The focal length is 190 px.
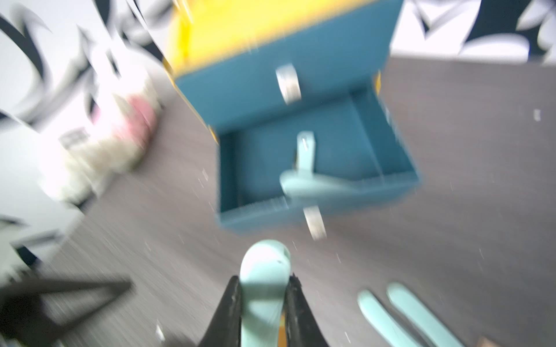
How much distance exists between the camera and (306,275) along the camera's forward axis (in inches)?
10.87

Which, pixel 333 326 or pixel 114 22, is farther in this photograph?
pixel 114 22

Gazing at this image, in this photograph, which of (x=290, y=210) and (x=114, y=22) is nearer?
(x=290, y=210)

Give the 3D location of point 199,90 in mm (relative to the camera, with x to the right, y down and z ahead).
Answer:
(-61, -68, 169)

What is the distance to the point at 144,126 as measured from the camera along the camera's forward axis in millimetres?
436

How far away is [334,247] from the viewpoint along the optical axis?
281 millimetres

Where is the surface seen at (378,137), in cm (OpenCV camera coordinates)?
(12.3, -3.9, 21.8)

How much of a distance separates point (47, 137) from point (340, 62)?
1.872 ft

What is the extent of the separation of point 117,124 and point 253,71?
1.213ft

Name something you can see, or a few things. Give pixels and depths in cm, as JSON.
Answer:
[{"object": "pale teal knife", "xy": [267, 260], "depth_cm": 8.3}]

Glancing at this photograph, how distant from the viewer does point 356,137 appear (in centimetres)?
24.8

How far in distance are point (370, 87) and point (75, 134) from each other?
0.590 meters

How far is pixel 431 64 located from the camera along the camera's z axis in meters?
0.371

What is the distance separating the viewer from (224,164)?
0.783 feet

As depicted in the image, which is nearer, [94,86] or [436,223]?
[436,223]

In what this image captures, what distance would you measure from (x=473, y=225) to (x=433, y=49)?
334mm

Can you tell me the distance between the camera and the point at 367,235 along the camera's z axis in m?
0.276

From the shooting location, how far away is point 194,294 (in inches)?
12.13
